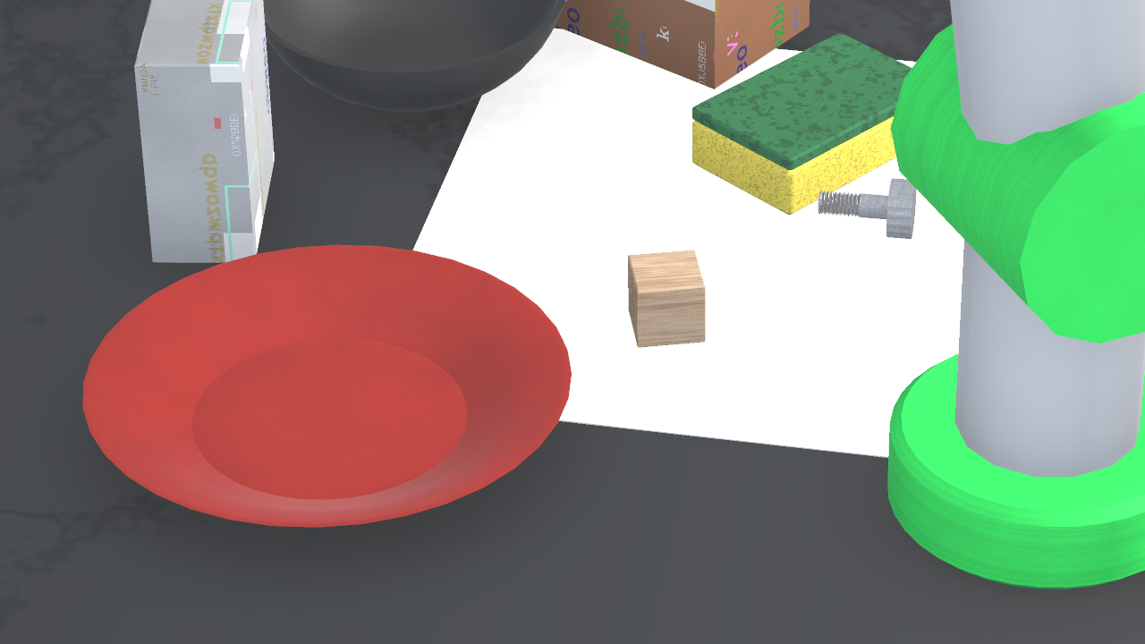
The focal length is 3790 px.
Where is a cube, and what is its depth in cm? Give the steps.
Position in the image: (666, 298)
Edge pixels: (663, 252), (670, 345)
Span in pixels = √((670 - 663)² + (345 - 252)²) = 93 px
Real span ≈ 3.7 cm
Depth = focal length × real span / span in pixels = 3790 × 3.7 / 93 = 150.8 cm
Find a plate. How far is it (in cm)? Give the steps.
Position in the image: (326, 385)
Edge pixels: (84, 402), (570, 369)
Span in pixels = √((570 - 84)² + (402 - 369)²) = 487 px
Real span ≈ 18.3 cm
Depth = focal length × real span / span in pixels = 3790 × 18.3 / 487 = 142.4 cm
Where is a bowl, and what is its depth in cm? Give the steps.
Position in the image: (408, 46)
Edge pixels: (279, 55), (533, 55)
Span in pixels = 533 - 279 = 254 px
Real span ≈ 10.7 cm
Depth = focal length × real span / span in pixels = 3790 × 10.7 / 254 = 159.7 cm
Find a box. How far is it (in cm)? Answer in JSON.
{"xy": [205, 128], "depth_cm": 149.6}
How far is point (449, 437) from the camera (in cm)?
142.4
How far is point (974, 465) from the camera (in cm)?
135.2
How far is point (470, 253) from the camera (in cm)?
153.5
